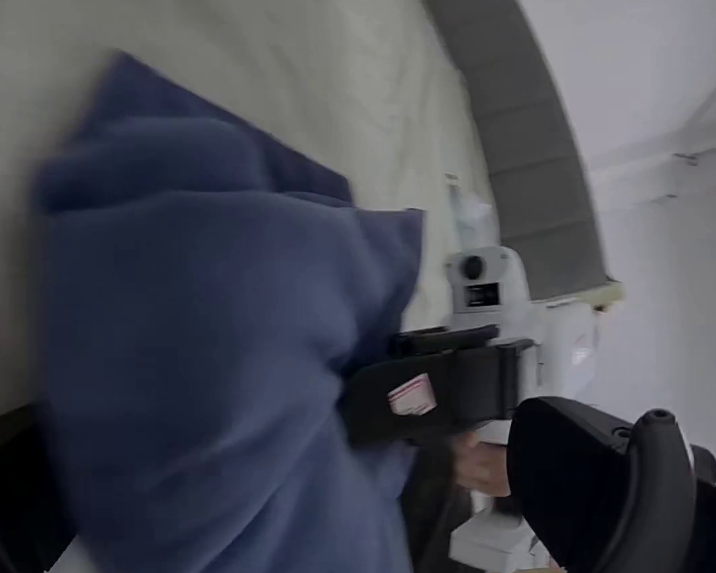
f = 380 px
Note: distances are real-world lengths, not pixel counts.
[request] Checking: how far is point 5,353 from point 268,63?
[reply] approx 174 mm
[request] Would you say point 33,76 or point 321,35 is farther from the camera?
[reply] Point 321,35.
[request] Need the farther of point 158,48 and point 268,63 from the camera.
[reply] Farther: point 268,63
